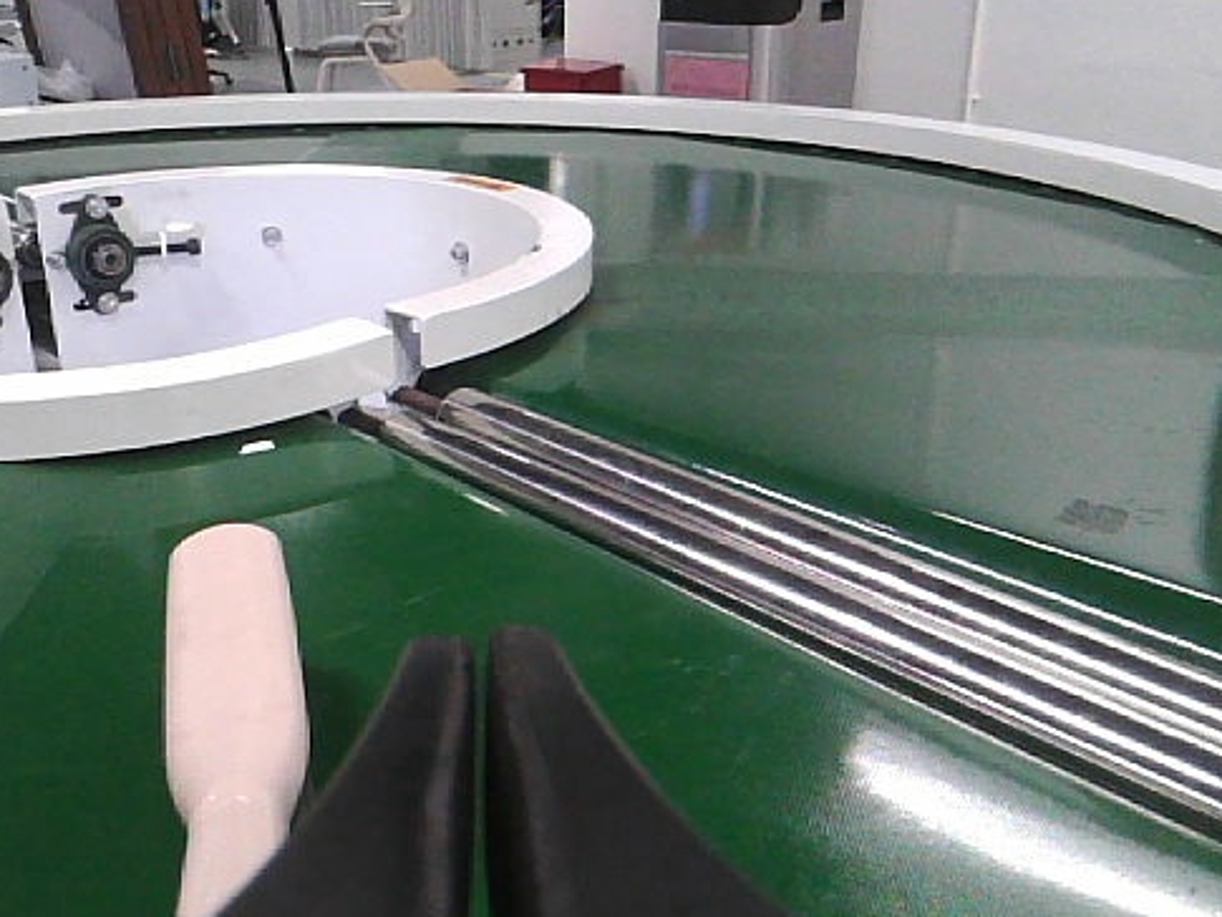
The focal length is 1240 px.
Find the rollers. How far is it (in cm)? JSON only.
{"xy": [873, 580], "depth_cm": 49.8}
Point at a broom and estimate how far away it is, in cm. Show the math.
Position in the image: (235, 719)
Endpoints: (165, 738), (309, 730)
Span in pixels = √((309 - 165)² + (738 - 730)²) = 144 px
Physical span ≈ 3.9 cm
Depth = focal length × physical span / span in pixels = 1240 × 3.9 / 144 = 33.6 cm
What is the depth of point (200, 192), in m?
1.15
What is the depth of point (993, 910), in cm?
33.2
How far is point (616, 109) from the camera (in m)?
1.58
